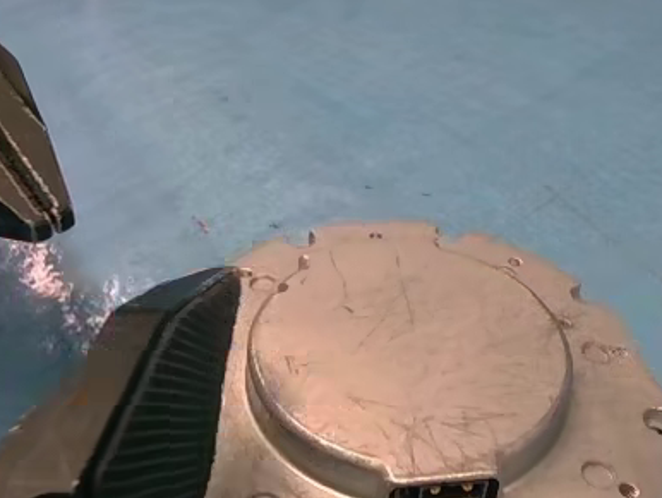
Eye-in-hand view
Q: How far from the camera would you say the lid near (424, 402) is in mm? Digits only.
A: 103
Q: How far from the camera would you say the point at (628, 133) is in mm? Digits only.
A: 243
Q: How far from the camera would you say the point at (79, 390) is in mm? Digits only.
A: 71
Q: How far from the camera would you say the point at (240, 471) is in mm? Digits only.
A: 105
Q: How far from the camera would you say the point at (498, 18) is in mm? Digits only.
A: 326
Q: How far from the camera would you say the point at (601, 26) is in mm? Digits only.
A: 307
